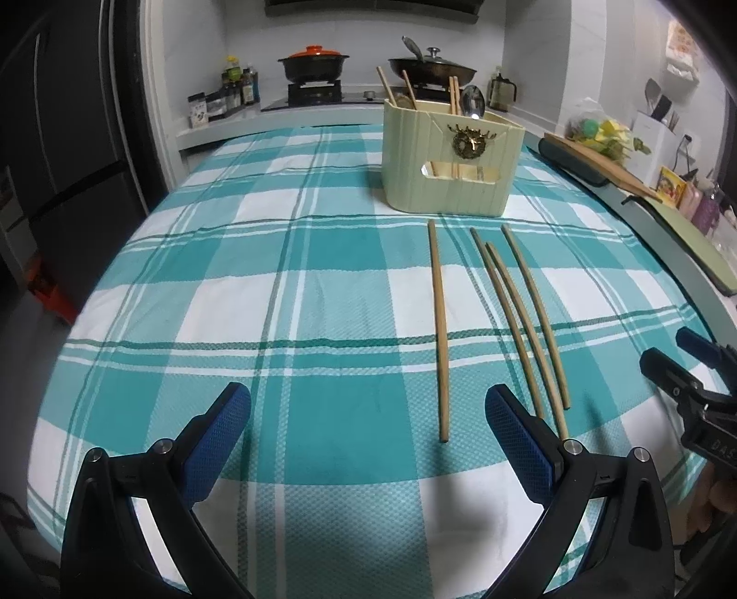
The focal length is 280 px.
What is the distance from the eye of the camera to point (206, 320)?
206mm

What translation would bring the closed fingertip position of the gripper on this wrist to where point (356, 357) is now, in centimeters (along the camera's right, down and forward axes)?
(-0.6, 0.0, 5.8)

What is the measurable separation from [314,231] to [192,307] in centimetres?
14.6

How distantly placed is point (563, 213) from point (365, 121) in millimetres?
545

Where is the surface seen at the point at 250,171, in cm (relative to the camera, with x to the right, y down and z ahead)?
(-20.3, -23.5, 43.3)

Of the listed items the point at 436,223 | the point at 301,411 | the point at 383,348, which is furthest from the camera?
the point at 436,223

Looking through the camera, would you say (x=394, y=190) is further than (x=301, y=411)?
Yes

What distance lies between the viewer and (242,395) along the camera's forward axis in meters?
0.107

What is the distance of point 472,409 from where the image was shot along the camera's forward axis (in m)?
0.161

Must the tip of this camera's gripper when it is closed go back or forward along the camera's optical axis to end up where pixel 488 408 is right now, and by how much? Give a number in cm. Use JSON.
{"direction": "back", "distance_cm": 2.3}

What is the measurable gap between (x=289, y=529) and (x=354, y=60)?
1.424 meters

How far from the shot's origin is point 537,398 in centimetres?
16.2

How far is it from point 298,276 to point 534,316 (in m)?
0.210

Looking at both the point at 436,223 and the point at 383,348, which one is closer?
the point at 383,348

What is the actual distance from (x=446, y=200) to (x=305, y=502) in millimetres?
323

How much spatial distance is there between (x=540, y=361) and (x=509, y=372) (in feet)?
0.098

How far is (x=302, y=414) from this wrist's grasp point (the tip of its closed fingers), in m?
0.056

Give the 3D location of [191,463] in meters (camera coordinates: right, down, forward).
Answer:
(-0.050, 0.046, 0.061)

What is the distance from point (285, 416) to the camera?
0.157 meters

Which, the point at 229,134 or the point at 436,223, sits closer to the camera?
the point at 436,223

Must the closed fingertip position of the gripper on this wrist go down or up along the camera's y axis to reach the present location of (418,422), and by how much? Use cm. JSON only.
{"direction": "down", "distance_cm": 3.5}

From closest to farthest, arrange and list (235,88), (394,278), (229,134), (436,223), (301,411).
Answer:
1. (301,411)
2. (394,278)
3. (436,223)
4. (229,134)
5. (235,88)

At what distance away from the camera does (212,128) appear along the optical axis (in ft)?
1.941

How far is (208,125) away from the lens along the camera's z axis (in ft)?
2.040

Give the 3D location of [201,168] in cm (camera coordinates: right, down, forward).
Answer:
(-34.8, -28.9, 47.9)

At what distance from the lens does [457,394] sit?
16.9 centimetres

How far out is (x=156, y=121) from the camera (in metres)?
0.484
